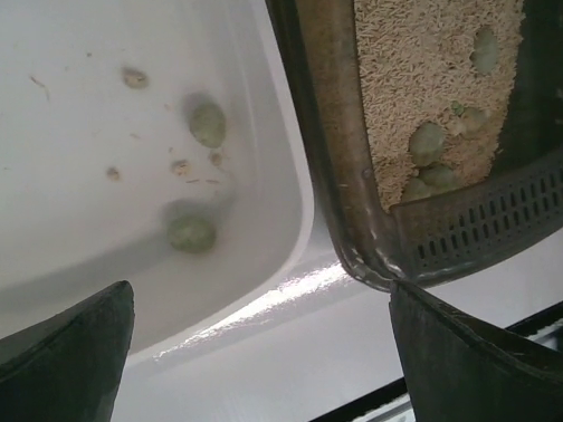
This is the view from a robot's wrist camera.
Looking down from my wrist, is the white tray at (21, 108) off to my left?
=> Yes.
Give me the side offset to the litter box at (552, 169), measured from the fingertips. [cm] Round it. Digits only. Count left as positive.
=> -23
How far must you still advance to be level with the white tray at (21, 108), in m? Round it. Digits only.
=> 0.17
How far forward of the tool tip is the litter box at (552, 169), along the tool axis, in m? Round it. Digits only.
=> 0.18
